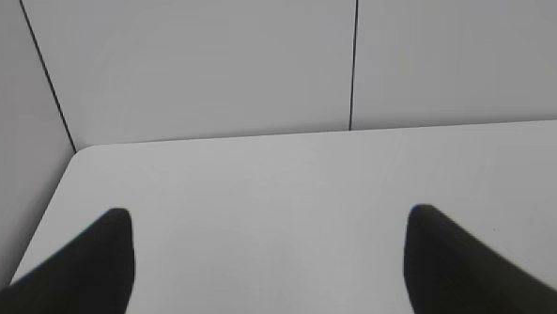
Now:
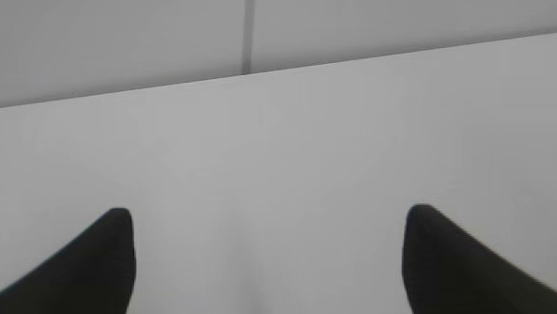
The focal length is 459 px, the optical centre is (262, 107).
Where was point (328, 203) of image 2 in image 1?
hidden
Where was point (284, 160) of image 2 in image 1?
hidden
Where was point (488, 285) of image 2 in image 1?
on the gripper
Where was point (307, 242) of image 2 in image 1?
hidden
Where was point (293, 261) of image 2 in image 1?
hidden
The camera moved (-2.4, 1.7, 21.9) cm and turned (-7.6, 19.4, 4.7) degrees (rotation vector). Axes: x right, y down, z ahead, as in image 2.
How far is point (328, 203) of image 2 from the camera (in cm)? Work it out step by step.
In image 1: hidden, so can't triangulate
Depth by eye ≈ 31.1 cm
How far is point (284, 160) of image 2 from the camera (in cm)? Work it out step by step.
In image 1: hidden, so can't triangulate
Depth by eye ≈ 33.9 cm
